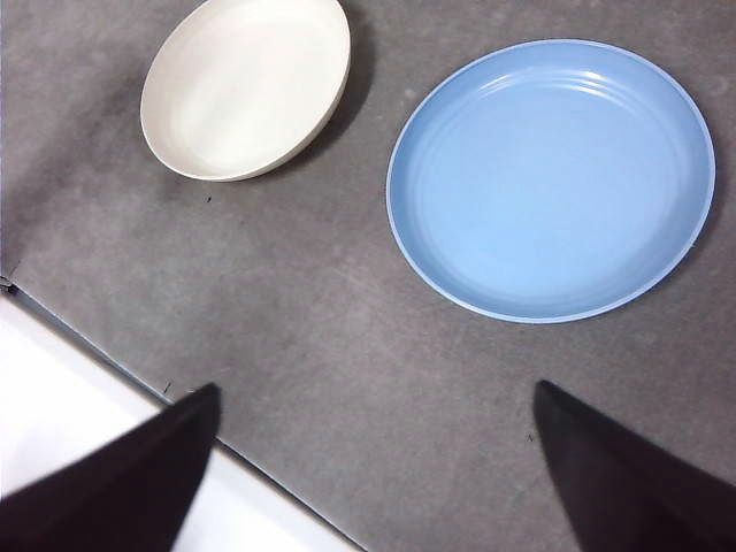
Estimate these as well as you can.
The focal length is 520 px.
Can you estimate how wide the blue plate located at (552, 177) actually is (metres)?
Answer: approx. 0.201 metres
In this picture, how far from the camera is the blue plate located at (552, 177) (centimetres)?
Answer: approx. 35.3 centimetres
